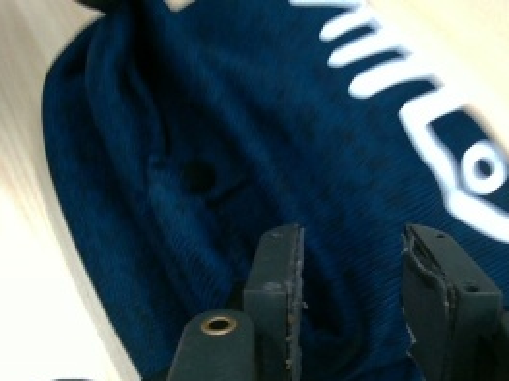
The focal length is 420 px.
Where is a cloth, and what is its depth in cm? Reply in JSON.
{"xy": [248, 117], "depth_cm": 14.6}
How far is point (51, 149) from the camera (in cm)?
17.0
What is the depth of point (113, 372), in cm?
14.8
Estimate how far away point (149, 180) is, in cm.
14.2
